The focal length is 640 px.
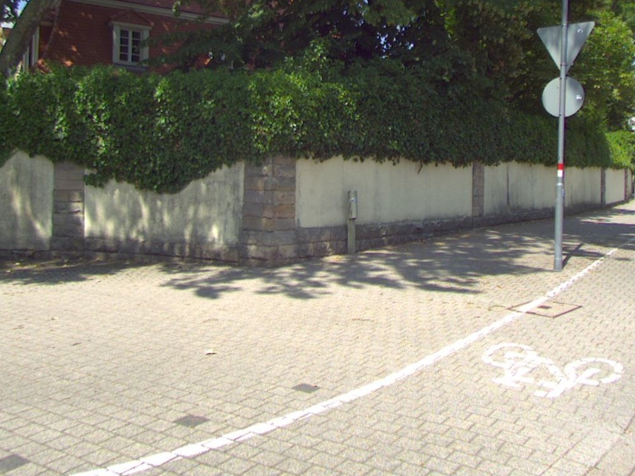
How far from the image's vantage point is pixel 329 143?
1071 centimetres

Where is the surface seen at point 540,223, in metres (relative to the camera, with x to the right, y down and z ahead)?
(5.54, -0.37, 16.25)

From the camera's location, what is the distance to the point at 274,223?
33.2 ft

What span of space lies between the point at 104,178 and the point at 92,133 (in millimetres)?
805

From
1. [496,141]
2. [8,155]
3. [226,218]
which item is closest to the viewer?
[226,218]

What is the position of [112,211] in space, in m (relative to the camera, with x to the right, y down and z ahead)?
(-3.76, -0.47, 11.52)

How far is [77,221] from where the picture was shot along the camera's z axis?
1156 cm

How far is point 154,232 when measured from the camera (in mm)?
11319

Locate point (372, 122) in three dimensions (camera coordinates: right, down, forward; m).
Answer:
(0.98, -2.01, 11.41)

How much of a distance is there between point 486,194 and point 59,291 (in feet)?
34.0

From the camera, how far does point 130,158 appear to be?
11110 millimetres

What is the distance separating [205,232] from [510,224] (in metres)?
8.29

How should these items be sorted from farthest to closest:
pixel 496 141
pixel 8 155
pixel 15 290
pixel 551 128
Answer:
pixel 551 128 > pixel 496 141 > pixel 8 155 > pixel 15 290

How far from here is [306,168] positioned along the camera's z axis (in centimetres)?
1065

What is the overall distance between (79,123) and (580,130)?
50.5 feet

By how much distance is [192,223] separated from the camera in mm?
11012

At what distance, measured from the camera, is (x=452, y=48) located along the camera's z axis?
43.0 ft

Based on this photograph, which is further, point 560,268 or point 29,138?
point 29,138

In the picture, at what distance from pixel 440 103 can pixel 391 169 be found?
191cm

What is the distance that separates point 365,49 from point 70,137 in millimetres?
7450

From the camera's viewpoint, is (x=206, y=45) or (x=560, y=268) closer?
(x=560, y=268)

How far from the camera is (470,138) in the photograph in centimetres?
1379

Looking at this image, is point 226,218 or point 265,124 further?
point 226,218
